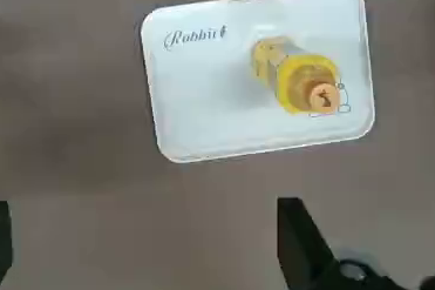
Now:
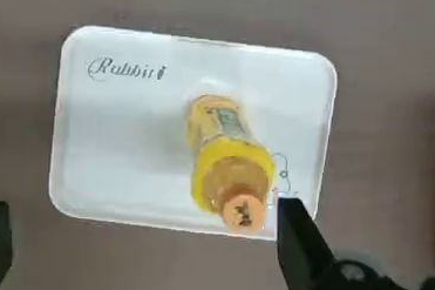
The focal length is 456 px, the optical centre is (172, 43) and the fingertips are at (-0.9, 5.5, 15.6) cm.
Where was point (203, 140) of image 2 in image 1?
[275, 66]
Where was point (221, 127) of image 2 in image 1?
[285, 53]
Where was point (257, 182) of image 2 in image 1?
[326, 77]
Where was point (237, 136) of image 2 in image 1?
[300, 53]
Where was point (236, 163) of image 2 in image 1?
[307, 69]
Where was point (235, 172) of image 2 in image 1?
[308, 74]
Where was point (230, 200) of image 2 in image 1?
[311, 91]
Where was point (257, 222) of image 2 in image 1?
[335, 103]
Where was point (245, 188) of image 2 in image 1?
[320, 81]
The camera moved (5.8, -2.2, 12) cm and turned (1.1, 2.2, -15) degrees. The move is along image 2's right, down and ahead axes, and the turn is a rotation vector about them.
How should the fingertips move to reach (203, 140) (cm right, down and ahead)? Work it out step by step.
Match in image 1: (275, 66)
Lens distortion: small
With the camera's turn undone = (275, 66) rotated by (-1.1, -2.2, 15) degrees = (247, 98)
Disparity in x = 247 − 203 = 44 px
Pixels from centre = 247 − 172 = 75 px
Depth = (focal length × move right − pixels from centre × move ahead) ÷ disparity = (456 × 5.8 − 75 × 12) ÷ 44 = (2644.8 − 900) ÷ 44 = 1744.8 ÷ 44 = 39.7 cm
Right of the camera = (x − centre x) × depth ÷ focal length = (203 − 172) × 39.7 ÷ 456 = 2.7 cm
Down from the camera = (y − centre y) × depth ÷ focal length = (140 − 43) × 39.7 ÷ 456 = 8.4 cm
From the fingertips = (right, down, depth) − fingertips = (2.7, 8.4, 39.7) − (-0.9, 5.5, 15.6) = (3.6, 2.9, 24.1) cm
Would closing now pinch that exact spot? no
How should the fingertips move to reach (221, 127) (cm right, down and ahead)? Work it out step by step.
Match in image 1: (285, 53)
Lens distortion: small
With the camera's turn undone = (285, 53) rotated by (-1.1, -2.2, 15) degrees = (259, 88)
Disparity in y = 88 − 127 = -39 px
Pixels from centre = 88 − 43 = 45 px
Depth = (focal length × move down − pixels from centre × move ahead) ÷ disparity = (456 × (-2.2) − 45 × 12) ÷ (-39) = (-1003.2 − 540) ÷ (-39) = -1543.2 ÷ (-39) = 39.6 cm
Right of the camera = (x − centre x) × depth ÷ focal length = (221 − 172) × 39.6 ÷ 456 = 4.3 cm
Down from the camera = (y − centre y) × depth ÷ focal length = (127 − 43) × 39.6 ÷ 456 = 7.3 cm
From the fingertips = (right, down, depth) − fingertips = (4.3, 7.3, 39.6) − (-0.9, 5.5, 15.6) = (5.2, 1.8, 24.0) cm
Would closing now pinch that exact spot? no
